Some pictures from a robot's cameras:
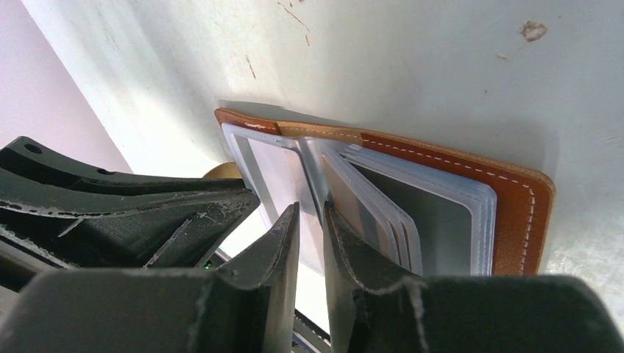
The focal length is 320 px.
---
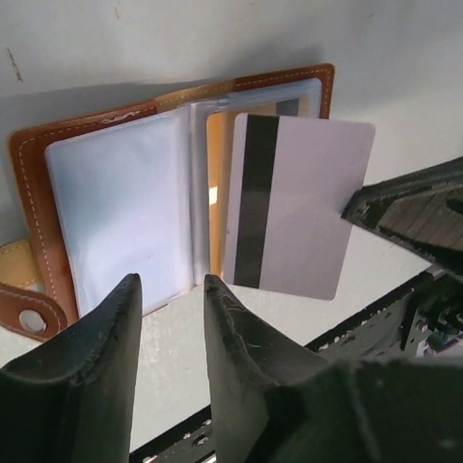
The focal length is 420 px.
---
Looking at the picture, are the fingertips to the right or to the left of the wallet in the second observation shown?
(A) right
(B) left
(A)
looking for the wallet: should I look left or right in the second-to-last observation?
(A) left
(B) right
(B)
